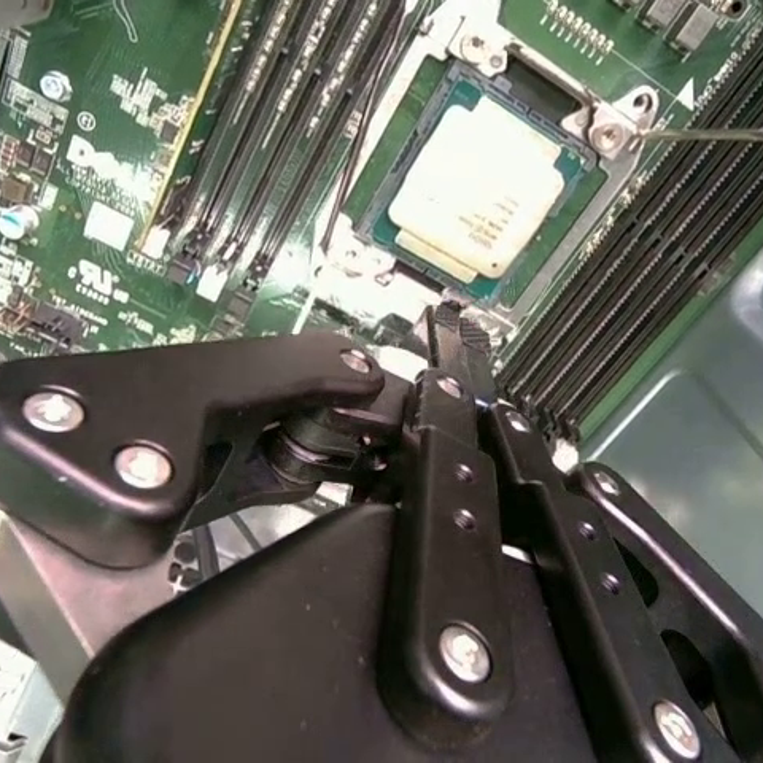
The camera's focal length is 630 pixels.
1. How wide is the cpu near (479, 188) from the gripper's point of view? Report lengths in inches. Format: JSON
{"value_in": 1.6}
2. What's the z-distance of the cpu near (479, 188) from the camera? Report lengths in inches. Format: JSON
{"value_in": 7.4}
